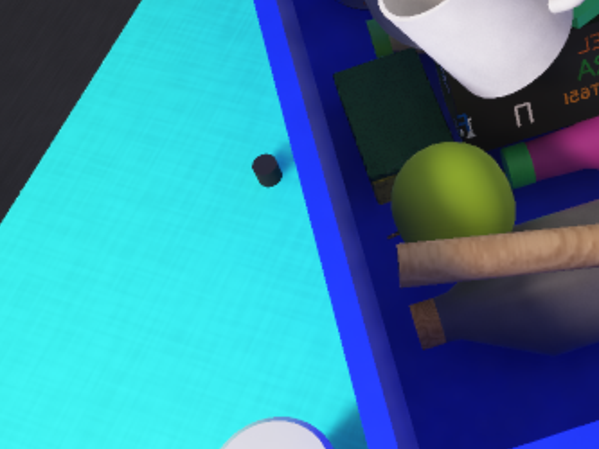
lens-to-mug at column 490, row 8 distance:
60.0 centimeters
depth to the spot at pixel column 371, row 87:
82.4 centimeters
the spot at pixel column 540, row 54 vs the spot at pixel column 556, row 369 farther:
The spot at pixel column 556, row 369
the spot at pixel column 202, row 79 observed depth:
91.7 centimeters
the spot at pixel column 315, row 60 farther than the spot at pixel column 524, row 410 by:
18.1 centimeters
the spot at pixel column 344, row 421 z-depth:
74.6 centimeters
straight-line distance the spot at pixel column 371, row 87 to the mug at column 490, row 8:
23.0 centimeters
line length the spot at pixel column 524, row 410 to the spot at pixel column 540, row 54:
23.7 centimeters
